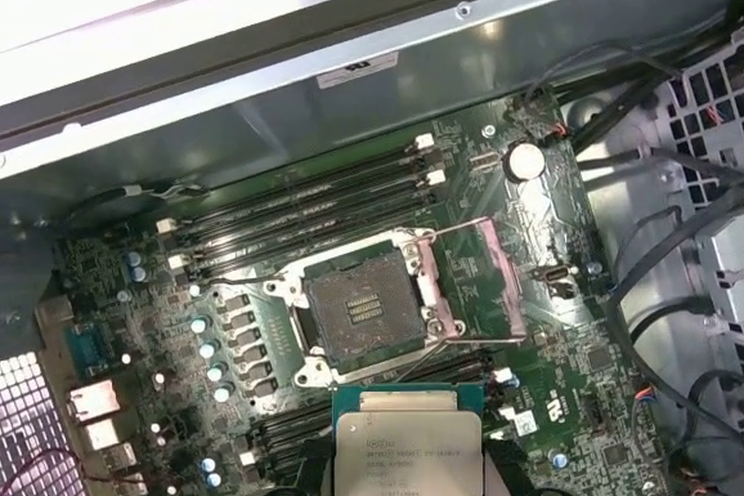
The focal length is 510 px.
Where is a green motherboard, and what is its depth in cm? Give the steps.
Location: (466, 271)
Edge pixels: (120, 434), (606, 292)
Apparent span = √((606 - 120)² + (434 - 292)²) = 506 px
Real span ≈ 28.2 cm
Depth = focal length × real span / apparent span = 510 × 28.2 / 506 = 28.4 cm
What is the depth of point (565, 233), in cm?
29.9
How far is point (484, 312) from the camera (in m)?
0.299
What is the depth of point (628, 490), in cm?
30.5
